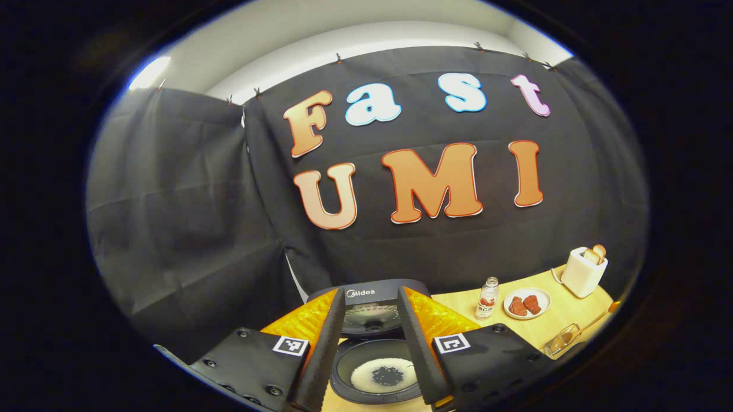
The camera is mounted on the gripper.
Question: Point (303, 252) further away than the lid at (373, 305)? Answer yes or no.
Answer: yes

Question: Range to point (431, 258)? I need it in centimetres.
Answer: approx. 74.4 centimetres

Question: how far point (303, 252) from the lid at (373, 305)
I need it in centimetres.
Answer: approx. 86.7 centimetres

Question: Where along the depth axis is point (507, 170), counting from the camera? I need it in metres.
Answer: approx. 0.550 metres

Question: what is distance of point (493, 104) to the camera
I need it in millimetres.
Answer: approx. 514 millimetres

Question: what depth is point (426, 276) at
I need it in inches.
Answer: approx. 30.3 inches

